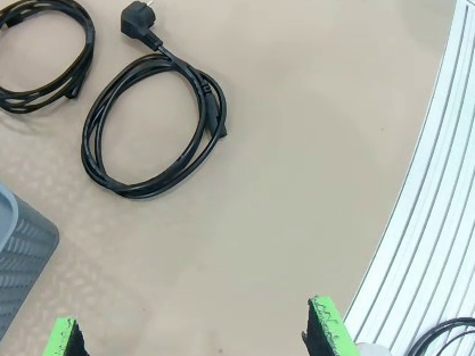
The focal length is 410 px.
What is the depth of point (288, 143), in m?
0.433
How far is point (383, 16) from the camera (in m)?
0.471
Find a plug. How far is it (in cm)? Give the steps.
Pixel: (139, 17)
Edge pixels: (122, 32), (154, 23)
Apparent span = √((154 − 122)² + (32 − 23)²) = 33 px
Physical span ≈ 3.8 cm
Depth = focal length × physical span / apparent span = 410 × 3.8 / 33 = 47.2 cm
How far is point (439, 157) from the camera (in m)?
0.579
